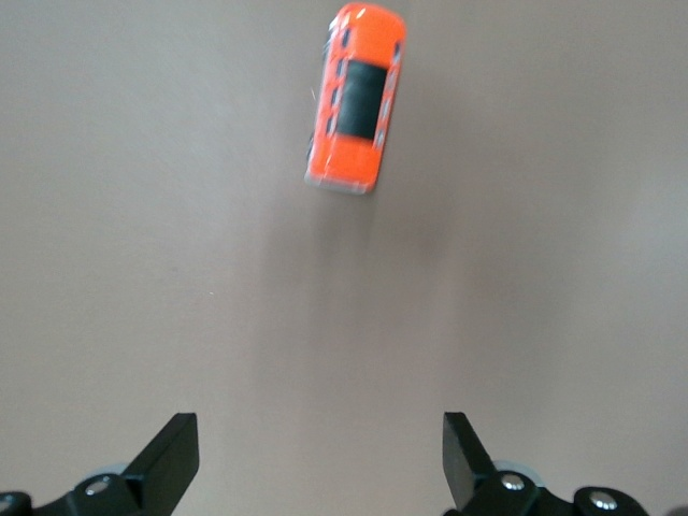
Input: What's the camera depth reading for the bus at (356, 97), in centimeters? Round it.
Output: 26cm
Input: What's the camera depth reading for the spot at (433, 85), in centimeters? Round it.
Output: 32cm
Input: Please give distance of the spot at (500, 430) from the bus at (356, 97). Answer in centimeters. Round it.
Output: 33cm
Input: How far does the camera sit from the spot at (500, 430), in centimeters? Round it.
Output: 39cm
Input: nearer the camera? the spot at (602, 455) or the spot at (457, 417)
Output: The spot at (457, 417)
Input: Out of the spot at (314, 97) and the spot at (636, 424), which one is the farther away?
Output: The spot at (636, 424)
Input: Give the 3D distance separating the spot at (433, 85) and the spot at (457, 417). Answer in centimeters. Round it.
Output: 26cm
